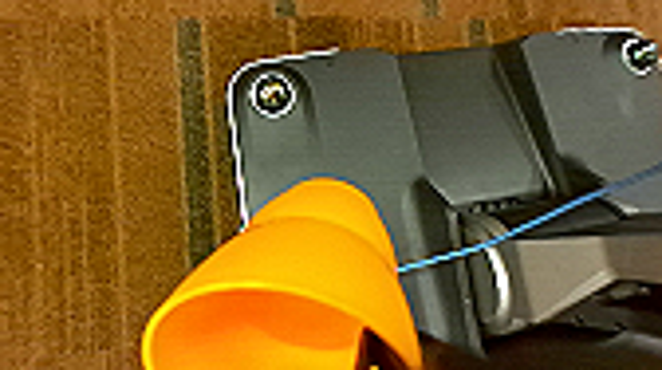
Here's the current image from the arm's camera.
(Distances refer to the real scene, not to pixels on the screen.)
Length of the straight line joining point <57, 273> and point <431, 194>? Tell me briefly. The distance of point <57, 273> from point <431, 194> is about 666 mm.
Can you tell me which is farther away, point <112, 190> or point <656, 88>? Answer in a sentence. Depth comparison of point <112, 190> and point <656, 88>: the farther is point <112, 190>.
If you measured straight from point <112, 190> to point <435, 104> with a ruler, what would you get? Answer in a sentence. Measured point to point, point <112, 190> and point <435, 104> are 590 mm apart.
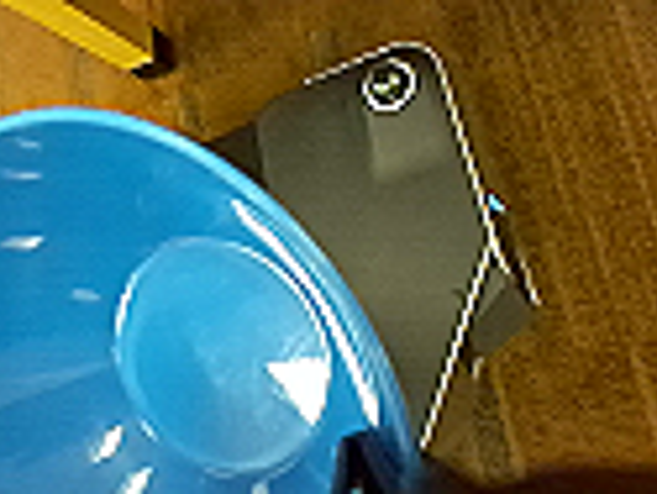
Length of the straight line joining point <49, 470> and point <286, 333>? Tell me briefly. The distance of point <49, 470> from point <286, 333> is about 102 mm.
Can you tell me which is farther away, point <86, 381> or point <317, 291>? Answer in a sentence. Depth comparison of point <86, 381> and point <317, 291>: the farther is point <86, 381>.
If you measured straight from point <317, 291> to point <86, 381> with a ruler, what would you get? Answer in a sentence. Measured point to point, point <317, 291> and point <86, 381> are 123 mm apart.
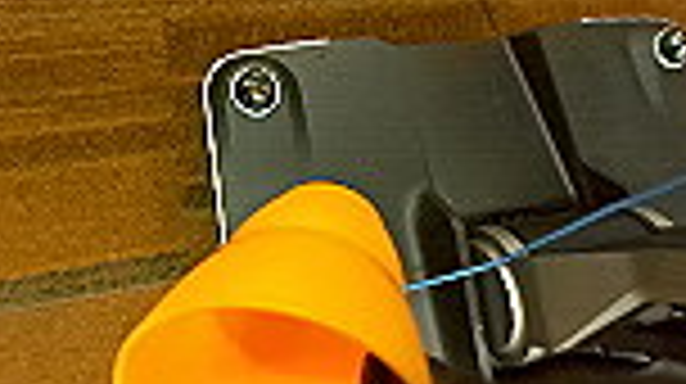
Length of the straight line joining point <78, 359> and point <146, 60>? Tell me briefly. The distance of point <78, 359> from point <146, 60> is about 487 mm.
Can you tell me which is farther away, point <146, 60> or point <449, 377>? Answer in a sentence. Depth comparison of point <146, 60> and point <449, 377>: the farther is point <146, 60>.
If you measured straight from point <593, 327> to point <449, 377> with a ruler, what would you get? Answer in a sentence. Measured point to point, point <593, 327> and point <449, 377> are 274 mm apart.
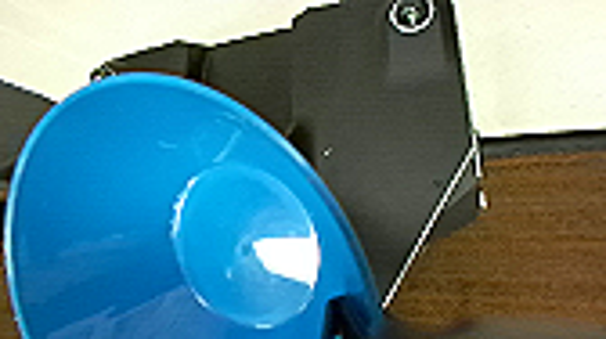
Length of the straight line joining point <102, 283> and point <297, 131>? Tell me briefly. The distance of point <102, 283> from point <297, 131> is about 310 mm.
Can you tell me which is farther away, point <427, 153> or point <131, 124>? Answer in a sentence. Depth comparison of point <427, 153> and point <131, 124>: the farther is point <427, 153>.
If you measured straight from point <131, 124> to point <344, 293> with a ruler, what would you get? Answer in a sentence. Measured point to point, point <131, 124> and point <344, 293> are 124 mm apart.
